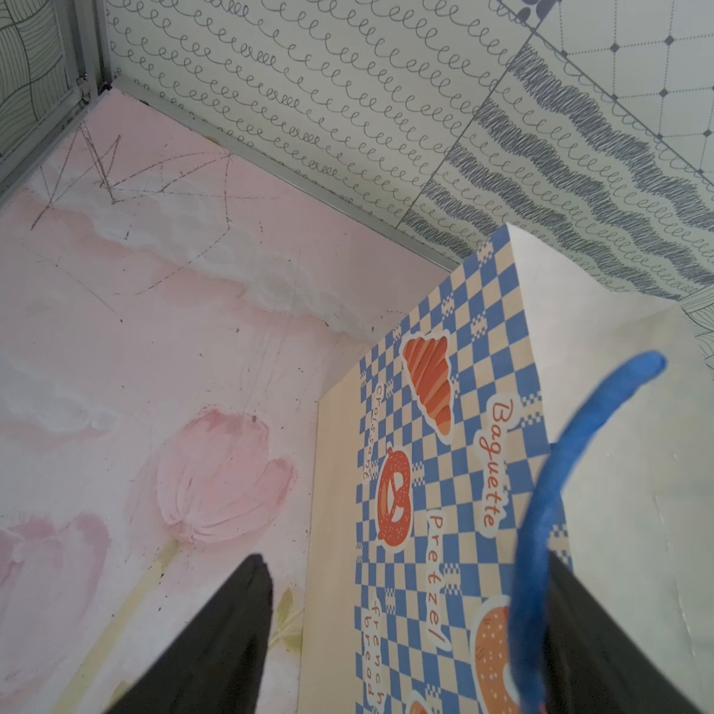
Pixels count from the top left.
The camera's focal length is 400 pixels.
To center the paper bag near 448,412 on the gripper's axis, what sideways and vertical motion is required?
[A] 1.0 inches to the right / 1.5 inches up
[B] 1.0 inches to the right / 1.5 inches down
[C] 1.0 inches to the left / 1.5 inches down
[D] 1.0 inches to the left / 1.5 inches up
B
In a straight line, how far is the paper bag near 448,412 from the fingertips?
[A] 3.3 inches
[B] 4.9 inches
B
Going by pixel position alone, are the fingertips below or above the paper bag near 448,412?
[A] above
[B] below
B
